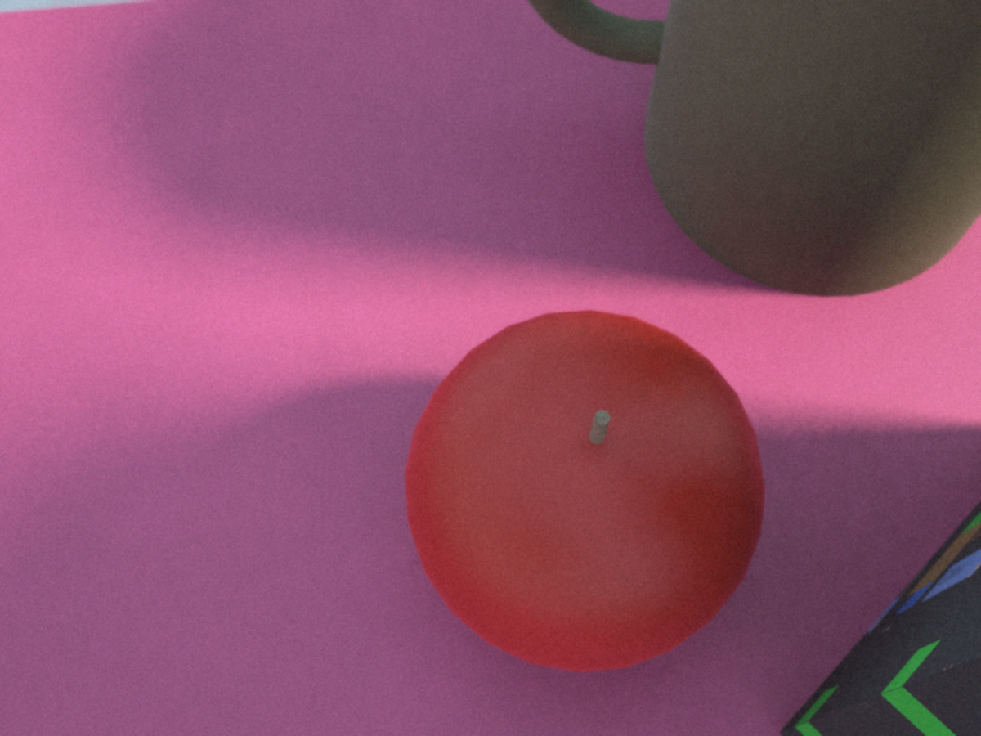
What's the depth of pixel 716,169 in this frame? (in millimetres) Roughly is fine.
Answer: 257
Work out how far pixel 724,458 is from the camera's viewpoint. (in millimetres) Roughly is fine.
Answer: 210
Do you think pixel 688,33 or pixel 375,76 is closer to the camera?
Answer: pixel 688,33
From where this photo was taken, how far away is pixel 795,284? (in millimetres) Roughly is fine.
Answer: 278
So how far is pixel 585,318 from pixel 172,253? (in millimetres) Roughly is fine.
Answer: 113
how far past pixel 585,318 is pixel 172,253, depth-wise
(in millimetres) Roughly is fine.
Answer: 63
What's the 3D distance pixel 716,169 to pixel 375,76? (in millimetres) Roughly is fine.
Answer: 95
